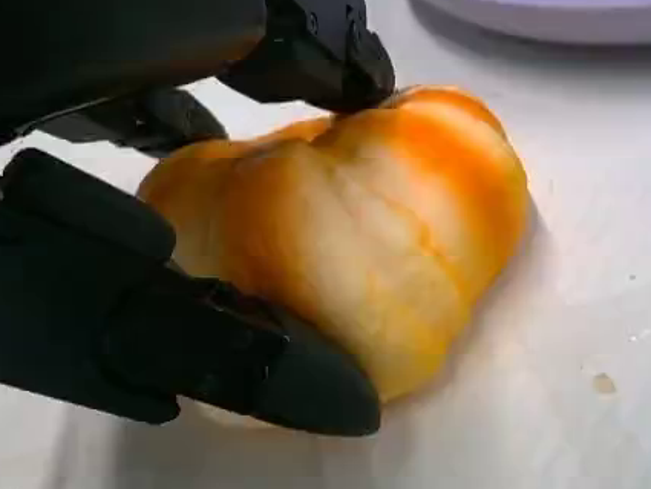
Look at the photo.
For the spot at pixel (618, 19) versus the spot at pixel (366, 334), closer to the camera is the spot at pixel (366, 334).
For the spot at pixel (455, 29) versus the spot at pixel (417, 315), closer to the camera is the spot at pixel (417, 315).
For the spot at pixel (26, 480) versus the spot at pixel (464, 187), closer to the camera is the spot at pixel (464, 187).
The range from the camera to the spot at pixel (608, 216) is 15.2 centimeters.
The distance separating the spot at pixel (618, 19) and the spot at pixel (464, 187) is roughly 8.3 centimeters.
